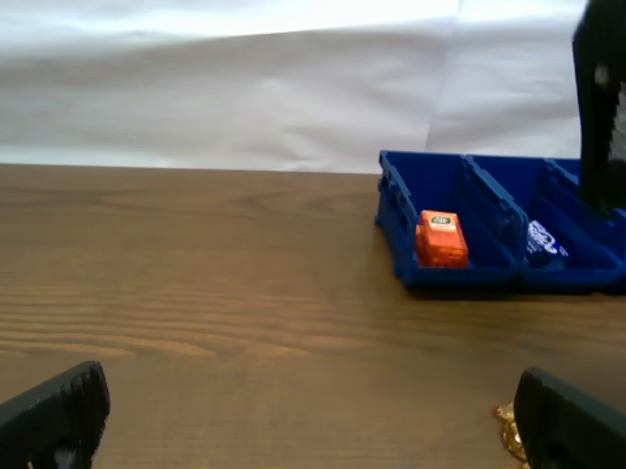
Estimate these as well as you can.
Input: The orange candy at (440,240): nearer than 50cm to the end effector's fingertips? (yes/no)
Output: Yes
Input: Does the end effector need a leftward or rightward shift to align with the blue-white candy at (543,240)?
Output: Right, that's it.
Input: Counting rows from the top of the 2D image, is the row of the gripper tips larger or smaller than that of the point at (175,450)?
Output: The row number is smaller for the gripper tips.
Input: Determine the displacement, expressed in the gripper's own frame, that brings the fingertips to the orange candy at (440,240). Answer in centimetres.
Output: You'd move 10.9cm to the right, 10.5cm down and 28.6cm forward.
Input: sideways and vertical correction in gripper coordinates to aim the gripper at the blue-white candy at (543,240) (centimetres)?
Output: It's 22.1cm to the right and 11.9cm down.
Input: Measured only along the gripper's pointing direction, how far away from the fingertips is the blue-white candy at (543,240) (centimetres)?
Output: Approx. 32.0cm.
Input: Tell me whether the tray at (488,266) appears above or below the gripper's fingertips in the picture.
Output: In the picture, the tray at (488,266) is above the gripper's fingertips.
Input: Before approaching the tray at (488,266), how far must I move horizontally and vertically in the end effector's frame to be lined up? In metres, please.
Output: To line the gripper up with the tray at (488,266) in its own frame, it should move 0.160m to the right and 0.133m down.
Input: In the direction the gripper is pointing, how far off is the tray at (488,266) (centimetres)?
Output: Around 28.9cm to go.
